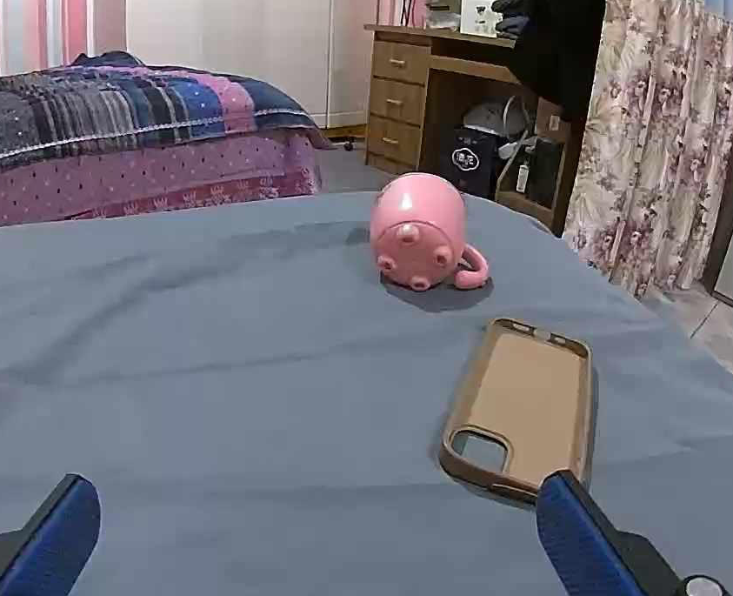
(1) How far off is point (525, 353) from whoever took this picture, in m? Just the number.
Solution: 0.346
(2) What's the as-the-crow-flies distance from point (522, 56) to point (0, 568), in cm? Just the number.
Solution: 207.3
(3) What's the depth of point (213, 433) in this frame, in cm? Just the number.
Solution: 25.8
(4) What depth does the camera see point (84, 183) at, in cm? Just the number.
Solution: 104.6
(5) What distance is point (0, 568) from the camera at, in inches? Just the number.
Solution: 2.6
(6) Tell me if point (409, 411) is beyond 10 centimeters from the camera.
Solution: Yes
